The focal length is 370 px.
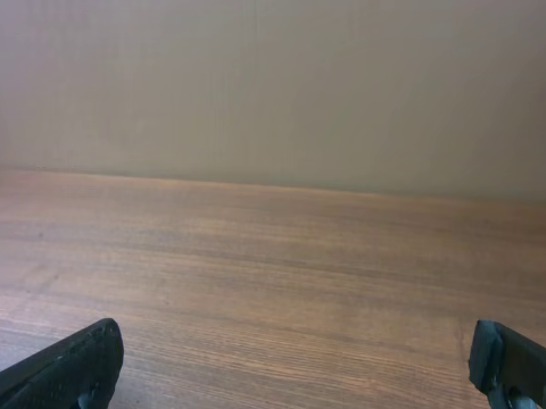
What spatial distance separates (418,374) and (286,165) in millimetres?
425

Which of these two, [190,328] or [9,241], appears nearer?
[190,328]

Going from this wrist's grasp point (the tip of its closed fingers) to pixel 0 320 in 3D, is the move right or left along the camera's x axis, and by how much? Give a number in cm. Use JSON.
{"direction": "left", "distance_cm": 27.6}

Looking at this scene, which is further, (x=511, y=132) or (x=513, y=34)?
(x=511, y=132)

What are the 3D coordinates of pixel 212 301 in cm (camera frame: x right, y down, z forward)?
(-6.2, 10.1, 38.9)

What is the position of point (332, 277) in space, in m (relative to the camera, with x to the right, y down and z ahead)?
(0.068, 0.082, 0.410)

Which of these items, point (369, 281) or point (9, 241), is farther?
point (9, 241)

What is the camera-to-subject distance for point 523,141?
0.525 m

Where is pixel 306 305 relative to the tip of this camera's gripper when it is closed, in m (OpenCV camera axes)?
(0.027, 0.068, 0.280)

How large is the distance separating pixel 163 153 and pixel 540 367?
2.300ft

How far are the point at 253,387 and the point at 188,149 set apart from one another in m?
0.486

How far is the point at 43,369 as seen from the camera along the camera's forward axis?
0.230ft

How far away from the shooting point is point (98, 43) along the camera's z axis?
2.121 ft

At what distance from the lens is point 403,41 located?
51.6cm

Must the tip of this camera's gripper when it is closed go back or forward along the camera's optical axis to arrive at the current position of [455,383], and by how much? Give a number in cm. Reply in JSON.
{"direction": "forward", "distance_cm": 18.4}

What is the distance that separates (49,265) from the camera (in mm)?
469

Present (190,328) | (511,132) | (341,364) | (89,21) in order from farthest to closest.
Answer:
(89,21)
(511,132)
(190,328)
(341,364)

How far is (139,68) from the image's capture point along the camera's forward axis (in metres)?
0.646

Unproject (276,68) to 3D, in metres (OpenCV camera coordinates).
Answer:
(0.007, -0.215, 0.583)

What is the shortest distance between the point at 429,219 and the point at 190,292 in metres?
0.340

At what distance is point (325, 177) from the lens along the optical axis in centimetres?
63.9

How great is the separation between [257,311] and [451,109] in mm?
413

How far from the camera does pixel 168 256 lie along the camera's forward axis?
0.473 m

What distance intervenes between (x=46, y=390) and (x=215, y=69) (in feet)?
1.967

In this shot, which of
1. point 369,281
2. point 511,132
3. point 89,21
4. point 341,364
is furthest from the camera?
point 89,21

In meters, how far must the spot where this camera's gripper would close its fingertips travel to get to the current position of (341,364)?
0.239

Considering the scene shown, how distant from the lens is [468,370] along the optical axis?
28.8 centimetres
